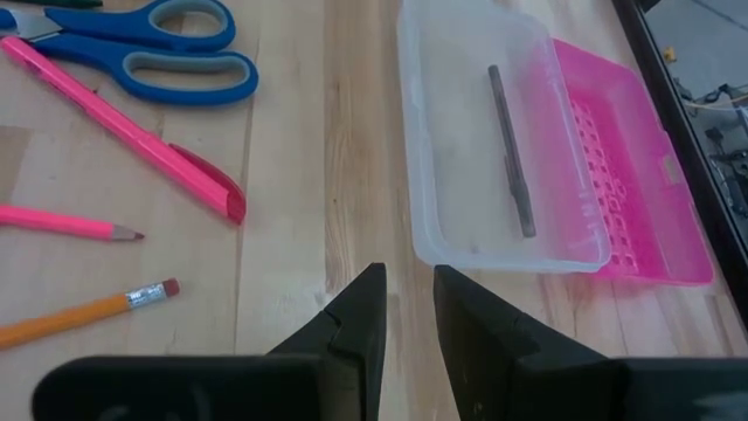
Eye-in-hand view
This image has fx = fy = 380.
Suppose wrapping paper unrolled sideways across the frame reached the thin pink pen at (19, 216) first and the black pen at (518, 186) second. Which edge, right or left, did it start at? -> Left.
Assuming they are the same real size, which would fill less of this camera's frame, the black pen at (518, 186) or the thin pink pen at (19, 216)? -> The black pen.
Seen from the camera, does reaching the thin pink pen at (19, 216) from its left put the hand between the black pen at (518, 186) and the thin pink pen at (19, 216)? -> No.
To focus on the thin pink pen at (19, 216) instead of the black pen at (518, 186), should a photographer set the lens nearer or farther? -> Nearer.
